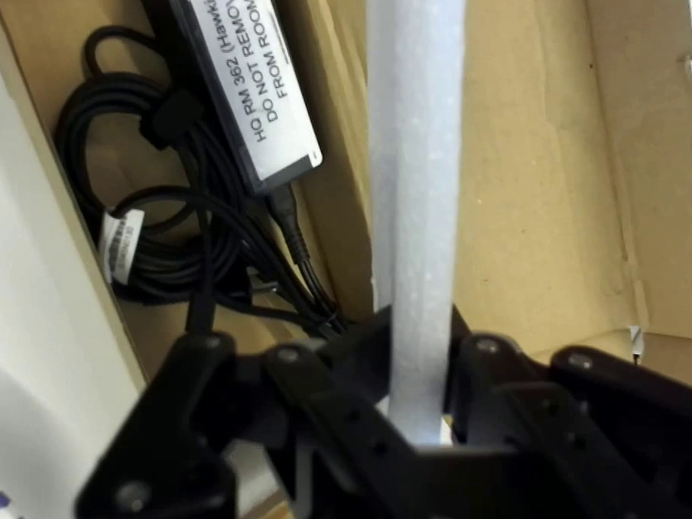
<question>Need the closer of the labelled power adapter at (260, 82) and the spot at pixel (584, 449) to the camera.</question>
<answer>spot at pixel (584, 449)</answer>
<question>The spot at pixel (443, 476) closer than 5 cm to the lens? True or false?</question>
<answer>false</answer>
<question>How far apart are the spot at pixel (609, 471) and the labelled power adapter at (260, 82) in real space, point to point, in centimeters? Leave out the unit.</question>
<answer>20.3</answer>
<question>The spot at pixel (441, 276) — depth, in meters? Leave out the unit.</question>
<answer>0.129</answer>
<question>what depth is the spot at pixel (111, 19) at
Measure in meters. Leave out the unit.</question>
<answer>0.238</answer>
